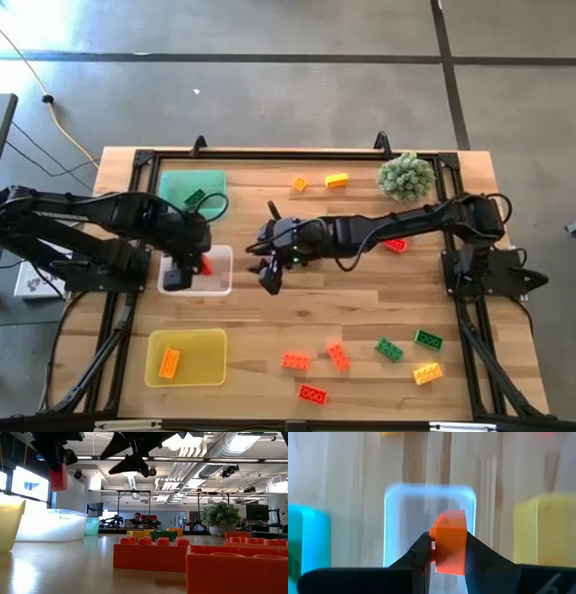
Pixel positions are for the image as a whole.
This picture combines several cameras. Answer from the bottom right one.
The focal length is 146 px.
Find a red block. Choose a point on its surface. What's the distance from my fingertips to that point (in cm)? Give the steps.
Where the fingertips would meet: pixel (446, 540), depth ≈ 11.0 cm
Red block: pixel (450, 540), depth ≈ 8.8 cm
Forward = object depth − fingertip depth = 8.8 − 11.0 = -2.2 cm
Right of the fingertips ≈ 0.0 cm
Down from the fingertips ≈ -0.4 cm
Distance = √(forward² + right² + down²) = √((-2.2)² + 0.0² + (-0.4)²) = 2.2 cm
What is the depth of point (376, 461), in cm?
26.8
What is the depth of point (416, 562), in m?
0.06
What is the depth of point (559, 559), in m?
0.28
